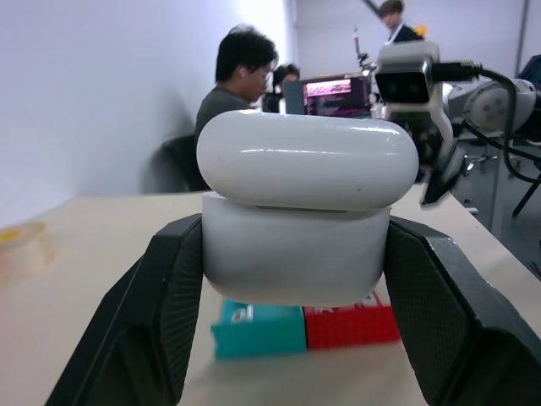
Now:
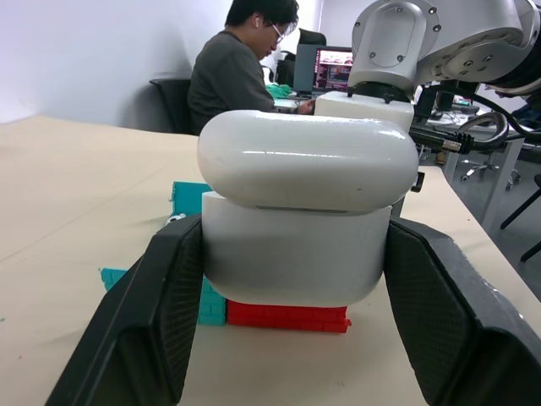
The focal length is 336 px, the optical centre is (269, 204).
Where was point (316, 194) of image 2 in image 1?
moved
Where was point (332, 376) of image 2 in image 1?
[399, 383]
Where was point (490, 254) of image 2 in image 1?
[504, 255]
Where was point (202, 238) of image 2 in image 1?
on the gripper
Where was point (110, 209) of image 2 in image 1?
hidden
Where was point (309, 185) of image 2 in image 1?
moved
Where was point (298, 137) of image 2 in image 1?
moved
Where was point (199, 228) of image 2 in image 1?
on the gripper
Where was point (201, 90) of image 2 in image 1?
hidden
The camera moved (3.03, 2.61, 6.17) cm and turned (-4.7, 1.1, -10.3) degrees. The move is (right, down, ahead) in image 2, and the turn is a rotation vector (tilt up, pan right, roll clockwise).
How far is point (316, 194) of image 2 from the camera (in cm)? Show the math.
Match in image 1: it moved, so can't triangulate
Depth ≈ 7.6 cm
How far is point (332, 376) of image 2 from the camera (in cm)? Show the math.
Match in image 1: (399, 383)
Lens distortion: small
Corrected for the turn = (399, 383) rotated by (4.7, -1.1, 10.3) degrees = (357, 367)
Disparity in x = 357 - 332 = 25 px
Pixels from centre = 357 - 269 = 88 px
Depth = (focal length · move right - pixels from centre · move ahead) / disparity = (336 · 3.03 - 88 · 6.17) / 25 = (1018.08 - 542.96) / 25 = 475.12 / 25 = 19.0 cm
